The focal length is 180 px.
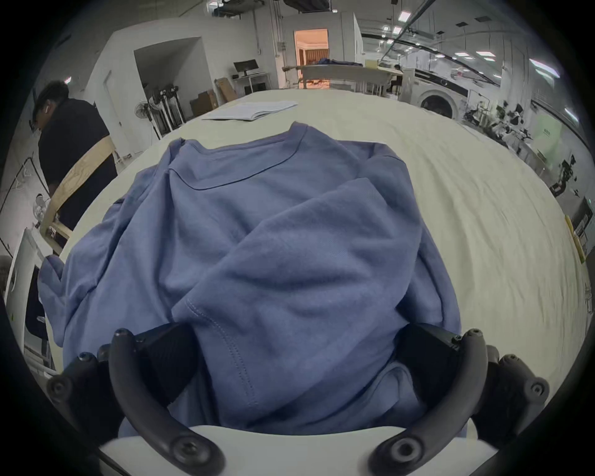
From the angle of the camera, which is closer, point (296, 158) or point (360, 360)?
point (360, 360)

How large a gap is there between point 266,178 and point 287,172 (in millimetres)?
20

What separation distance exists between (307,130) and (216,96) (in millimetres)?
5274

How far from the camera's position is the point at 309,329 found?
0.078 metres

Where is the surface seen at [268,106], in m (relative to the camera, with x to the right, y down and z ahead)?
(-0.070, -0.311, 0.334)

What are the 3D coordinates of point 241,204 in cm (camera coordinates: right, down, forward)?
(-4.5, -2.7, 13.4)

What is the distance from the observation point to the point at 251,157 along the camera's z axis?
0.562 feet

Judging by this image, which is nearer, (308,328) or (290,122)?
(308,328)

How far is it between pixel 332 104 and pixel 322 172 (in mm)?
348

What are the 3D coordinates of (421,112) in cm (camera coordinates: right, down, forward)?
(43.8, -44.6, 40.9)

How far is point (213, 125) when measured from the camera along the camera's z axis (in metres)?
0.297

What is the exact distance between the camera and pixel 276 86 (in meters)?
4.322

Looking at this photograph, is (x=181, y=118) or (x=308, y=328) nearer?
(x=308, y=328)

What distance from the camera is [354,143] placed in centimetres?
17.3

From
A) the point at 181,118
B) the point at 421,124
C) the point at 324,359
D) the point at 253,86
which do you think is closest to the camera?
the point at 324,359

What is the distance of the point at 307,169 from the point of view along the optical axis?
15.3 cm

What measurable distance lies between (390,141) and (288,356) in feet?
0.890

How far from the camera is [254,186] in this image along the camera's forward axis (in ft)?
0.476

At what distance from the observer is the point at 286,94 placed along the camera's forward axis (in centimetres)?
49.3

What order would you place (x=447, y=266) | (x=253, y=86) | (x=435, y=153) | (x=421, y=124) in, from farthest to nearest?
(x=253, y=86) → (x=421, y=124) → (x=435, y=153) → (x=447, y=266)

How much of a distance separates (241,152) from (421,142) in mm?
277

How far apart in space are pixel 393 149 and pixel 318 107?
0.241 metres

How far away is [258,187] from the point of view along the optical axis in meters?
0.144
